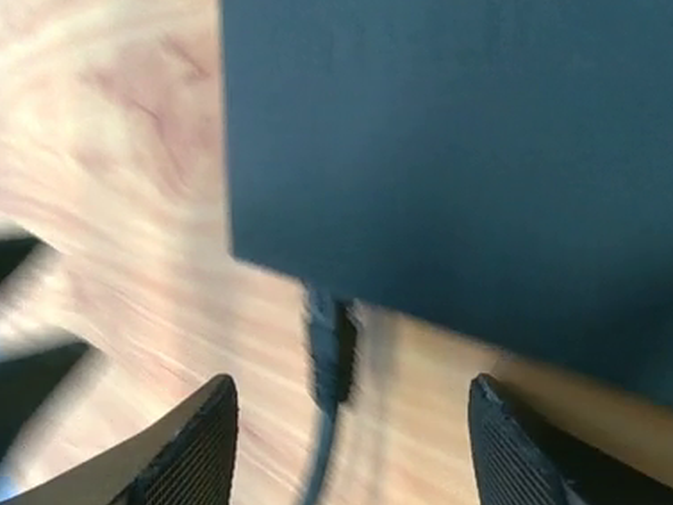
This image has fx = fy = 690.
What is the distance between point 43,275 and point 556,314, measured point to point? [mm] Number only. 409
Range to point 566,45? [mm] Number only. 94
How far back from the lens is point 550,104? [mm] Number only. 97
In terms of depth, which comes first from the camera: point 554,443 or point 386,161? point 554,443
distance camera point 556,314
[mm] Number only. 100
